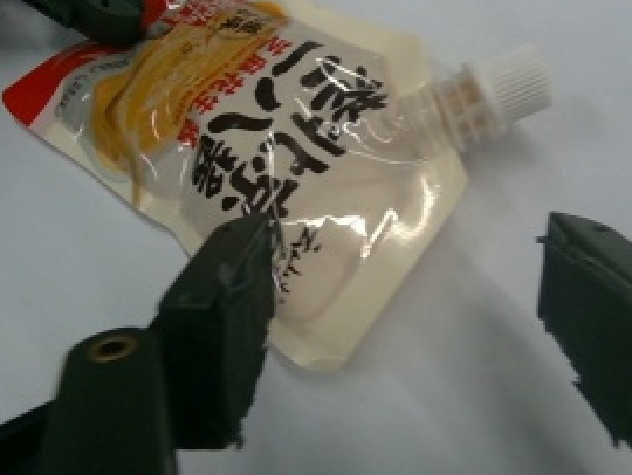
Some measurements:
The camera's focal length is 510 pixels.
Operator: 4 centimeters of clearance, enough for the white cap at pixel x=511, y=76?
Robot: yes
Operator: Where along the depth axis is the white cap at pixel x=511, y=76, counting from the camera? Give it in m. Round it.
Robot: 0.13 meters
